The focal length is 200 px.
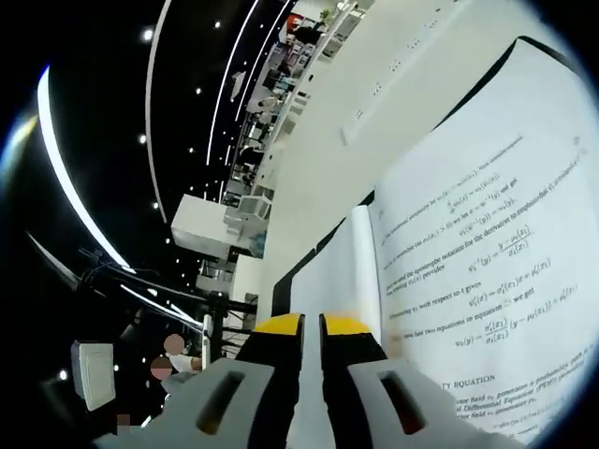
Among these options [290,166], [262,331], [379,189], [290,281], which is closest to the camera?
[262,331]

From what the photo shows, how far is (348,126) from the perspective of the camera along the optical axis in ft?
0.812

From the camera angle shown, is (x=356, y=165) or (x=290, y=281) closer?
(x=356, y=165)

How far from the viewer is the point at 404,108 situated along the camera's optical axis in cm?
13.9

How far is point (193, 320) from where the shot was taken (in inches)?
14.77

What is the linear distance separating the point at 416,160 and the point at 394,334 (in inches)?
3.93

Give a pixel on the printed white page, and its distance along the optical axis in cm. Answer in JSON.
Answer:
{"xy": [468, 253], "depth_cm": 6.2}

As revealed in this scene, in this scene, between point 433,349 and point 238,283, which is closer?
point 433,349

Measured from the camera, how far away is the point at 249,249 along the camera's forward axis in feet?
13.093

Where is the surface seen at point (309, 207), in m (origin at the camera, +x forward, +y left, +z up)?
(0.313, -0.002, 0.034)

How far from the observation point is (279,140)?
91.55 inches

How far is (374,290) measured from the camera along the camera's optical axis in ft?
0.365

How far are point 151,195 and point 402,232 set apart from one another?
414.5cm

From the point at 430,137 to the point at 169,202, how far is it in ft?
15.576

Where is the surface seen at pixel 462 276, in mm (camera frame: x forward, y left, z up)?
(61, -64, -20)

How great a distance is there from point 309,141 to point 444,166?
414 millimetres

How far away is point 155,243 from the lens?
11.224ft

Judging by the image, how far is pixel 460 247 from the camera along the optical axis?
6.6 cm
